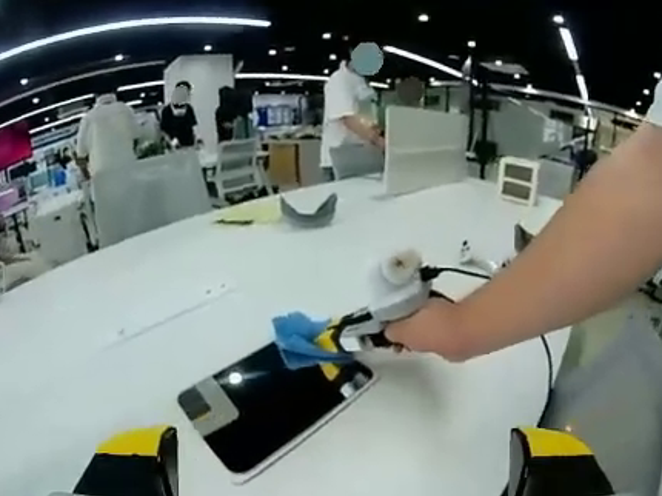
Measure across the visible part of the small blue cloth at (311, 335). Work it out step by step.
Physical size ≈ 6.9 cm
Edges: (309, 318), (315, 364)
Size in pixels = √((315 - 309)² + (364 - 318)²) = 46 px
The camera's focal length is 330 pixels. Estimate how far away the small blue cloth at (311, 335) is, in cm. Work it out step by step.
Depth = focal length × physical size / size in pixels = 330 × 6.9 / 46 = 49.5 cm
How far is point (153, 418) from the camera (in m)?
0.356
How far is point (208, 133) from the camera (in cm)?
484.0
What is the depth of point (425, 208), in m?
1.134
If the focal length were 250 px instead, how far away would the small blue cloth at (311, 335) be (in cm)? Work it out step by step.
Depth = focal length × physical size / size in pixels = 250 × 6.9 / 46 = 37.5 cm
